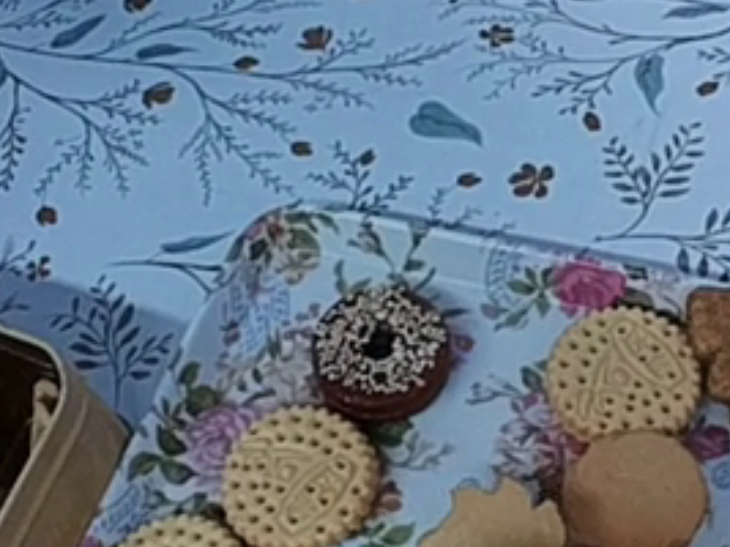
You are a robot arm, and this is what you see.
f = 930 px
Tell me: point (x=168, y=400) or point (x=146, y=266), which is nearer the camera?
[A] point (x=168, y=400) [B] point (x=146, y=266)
[A]
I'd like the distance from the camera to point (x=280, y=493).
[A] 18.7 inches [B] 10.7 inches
[B]
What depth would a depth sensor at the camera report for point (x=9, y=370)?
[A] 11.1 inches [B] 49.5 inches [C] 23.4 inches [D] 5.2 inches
[A]
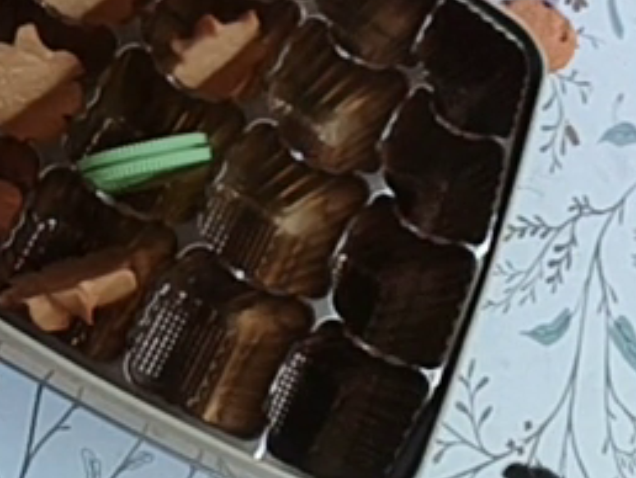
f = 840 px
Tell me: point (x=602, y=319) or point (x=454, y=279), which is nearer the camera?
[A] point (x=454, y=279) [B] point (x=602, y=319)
[A]
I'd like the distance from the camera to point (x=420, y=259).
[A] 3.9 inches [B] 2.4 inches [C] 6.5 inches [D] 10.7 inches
[D]
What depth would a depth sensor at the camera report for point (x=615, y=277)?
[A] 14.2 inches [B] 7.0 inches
[A]
